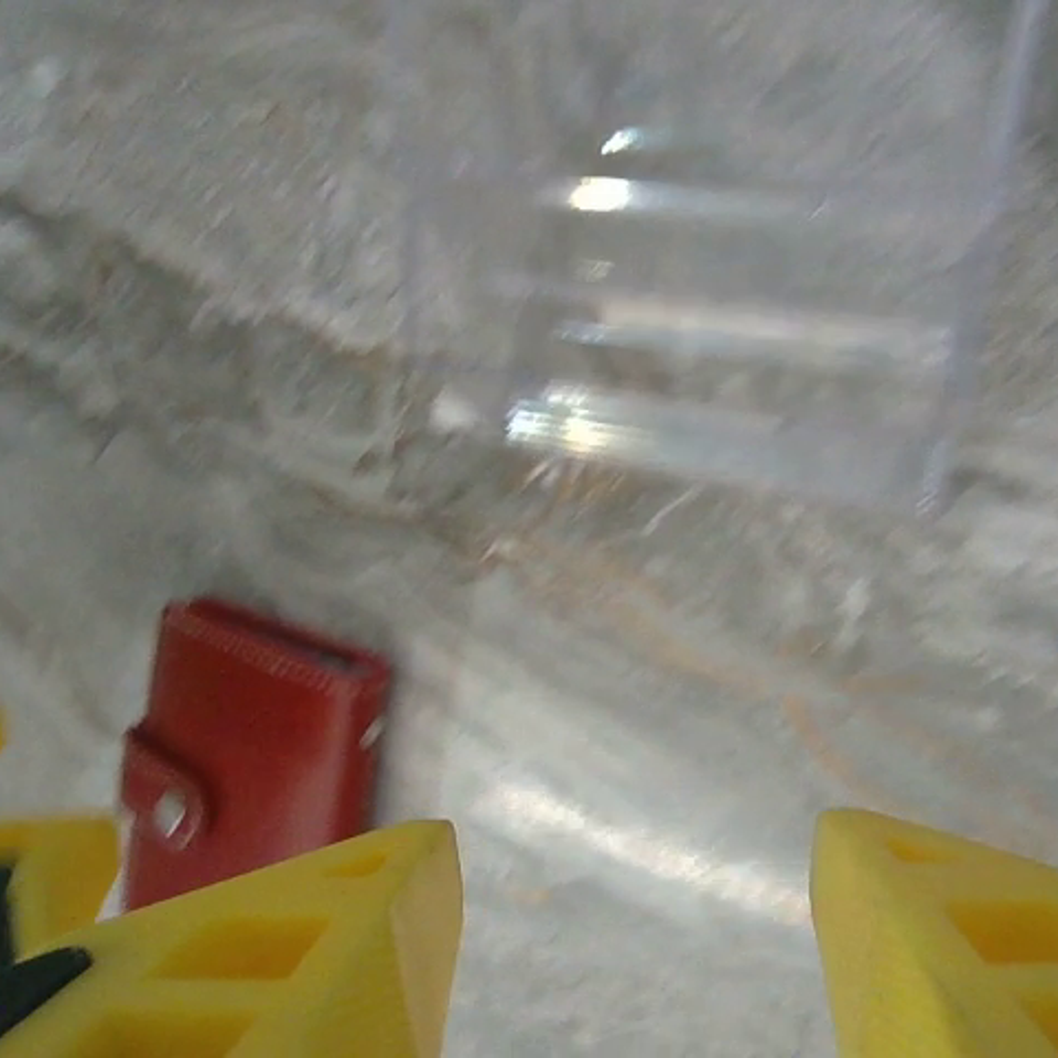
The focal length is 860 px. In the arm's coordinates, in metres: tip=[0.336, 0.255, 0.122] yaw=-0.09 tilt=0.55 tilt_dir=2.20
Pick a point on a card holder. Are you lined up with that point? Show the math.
Card holder: at (250, 746)
Where the gripper would land: (810, 669)
Offset right in the picture ~ -0.146 m
Offset up in the picture ~ -0.025 m
Picture right, in the arm's axes = (cos(yaw), sin(yaw)) = (cos(-0.09), sin(-0.09)) = (0.996, -0.090)
Picture up, in the arm's axes = (-sin(yaw), cos(yaw)) = (0.090, 0.996)
Move = offset right * picture right + offset up * picture up = -0.146 * (0.996, -0.090) + (-0.025) * (0.090, 0.996) = (-0.148, -0.012) m
Target = tip + move = (0.336, 0.255) + (-0.148, -0.012) = (0.188, 0.243) m
Length of the move = sqrt((-0.148)**2 + (-0.012)**2) = 0.148 m
Lined up (within 0.02 m)? 0.148 >= 0.02, so no
